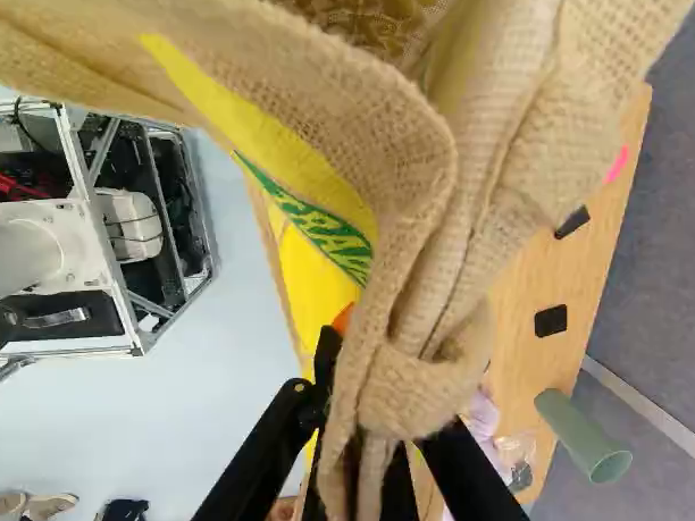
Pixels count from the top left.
- Is the surface at x=53, y=142 at a shallower depth than the green cup at x=585, y=435? (Y/N)
- N
- Tell me the distance from the viewpoint to the surface at x=542, y=507.
- Roughly 77.1 cm
- How much distance separates the camera from the surface at x=123, y=173?
- Roughly 68.9 cm
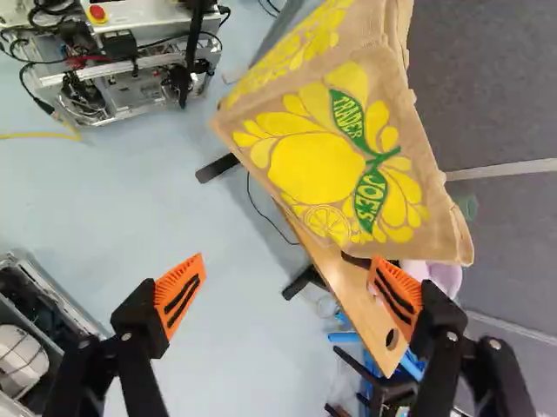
- Is the surface at x=484, y=255 at a shallower depth than the worktop at x=352, y=300? (Y/N)
- N
- Tell me the distance from the viewpoint to the bag at x=318, y=164.
- Roughly 41.2 cm
- How much distance separates the camera from the surface at x=513, y=380?
- Roughly 8.4 cm
